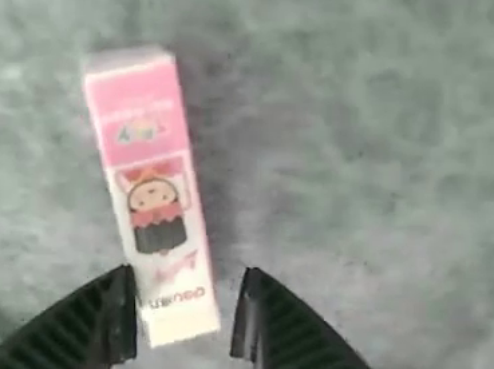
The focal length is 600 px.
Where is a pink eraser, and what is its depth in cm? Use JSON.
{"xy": [134, 95], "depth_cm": 10.6}
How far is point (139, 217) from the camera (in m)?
0.118
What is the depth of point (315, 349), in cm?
10.4
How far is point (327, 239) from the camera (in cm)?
13.3
